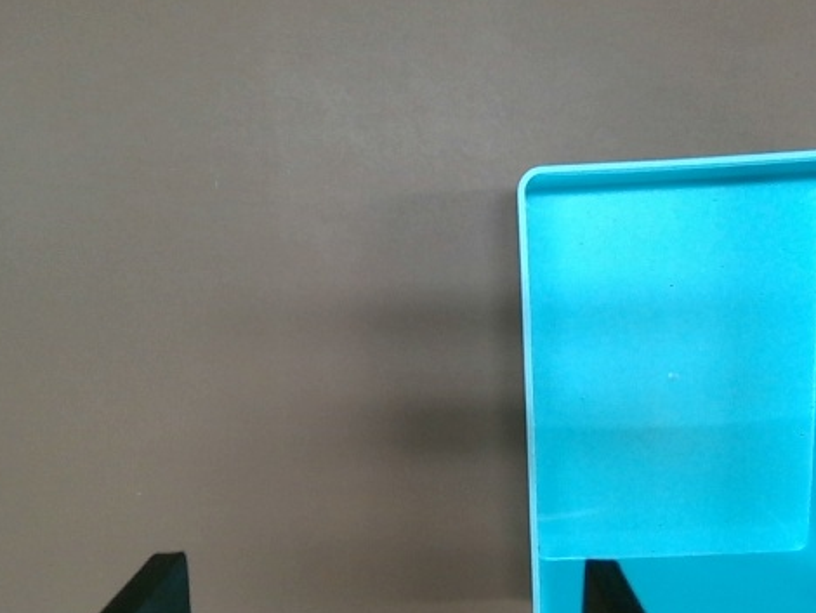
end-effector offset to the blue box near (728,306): right by 23.4 cm / up by 3.8 cm / forward by 34.5 cm
